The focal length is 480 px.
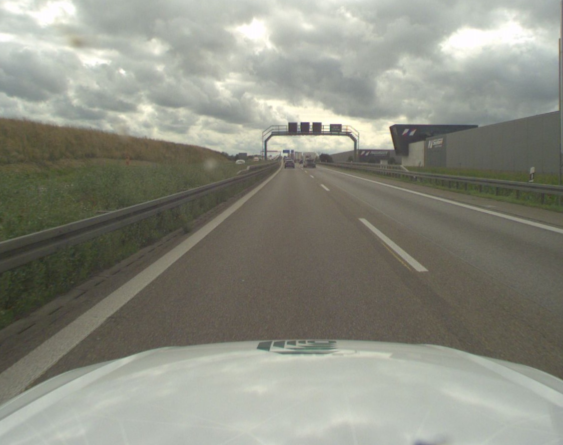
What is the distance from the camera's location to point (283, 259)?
25.3 feet

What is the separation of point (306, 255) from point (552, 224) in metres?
6.86

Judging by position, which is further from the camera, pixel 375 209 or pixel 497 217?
pixel 375 209

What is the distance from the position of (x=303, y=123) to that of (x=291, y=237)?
209 ft

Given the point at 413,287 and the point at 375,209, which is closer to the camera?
the point at 413,287

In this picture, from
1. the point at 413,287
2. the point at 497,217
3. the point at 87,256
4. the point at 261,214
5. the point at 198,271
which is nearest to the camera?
the point at 413,287

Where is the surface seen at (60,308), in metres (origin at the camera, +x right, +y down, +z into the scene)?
(-2.38, 0.89, 5.45)

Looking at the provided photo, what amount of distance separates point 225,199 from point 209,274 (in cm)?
1230

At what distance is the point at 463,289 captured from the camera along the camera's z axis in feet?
19.0

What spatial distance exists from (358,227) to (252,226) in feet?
8.11

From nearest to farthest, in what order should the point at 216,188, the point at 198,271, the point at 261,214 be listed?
the point at 198,271 → the point at 261,214 → the point at 216,188

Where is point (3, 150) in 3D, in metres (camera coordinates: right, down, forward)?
(-23.68, -6.19, 41.34)

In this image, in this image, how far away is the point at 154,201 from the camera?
9911 mm

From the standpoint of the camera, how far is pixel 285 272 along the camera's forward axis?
6818 millimetres

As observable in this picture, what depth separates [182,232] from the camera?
11.2 meters

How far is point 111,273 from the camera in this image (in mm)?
7012

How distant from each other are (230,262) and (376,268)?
7.29 feet

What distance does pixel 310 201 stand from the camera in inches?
731

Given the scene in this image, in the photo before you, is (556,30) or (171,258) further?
(556,30)

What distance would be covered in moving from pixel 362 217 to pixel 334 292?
7.34m

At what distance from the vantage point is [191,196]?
43.4ft

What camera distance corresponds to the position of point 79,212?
647cm

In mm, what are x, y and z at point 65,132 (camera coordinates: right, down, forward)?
(-26335, -10987, 58653)
